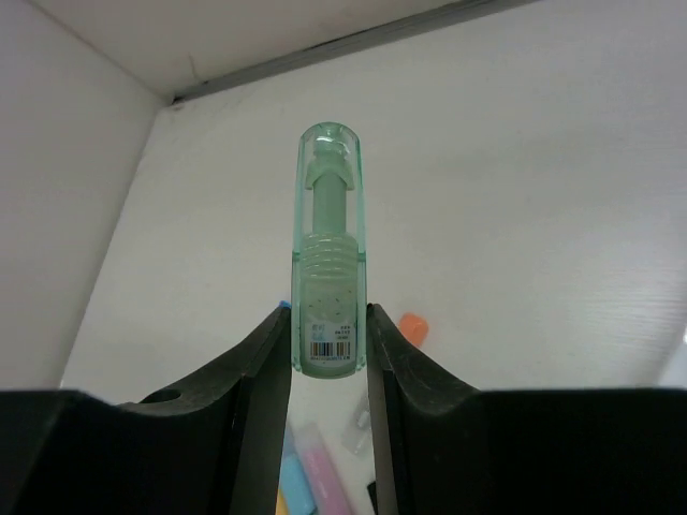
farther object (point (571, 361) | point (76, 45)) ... point (76, 45)
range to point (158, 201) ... 609 millimetres
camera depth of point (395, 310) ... 357 millimetres
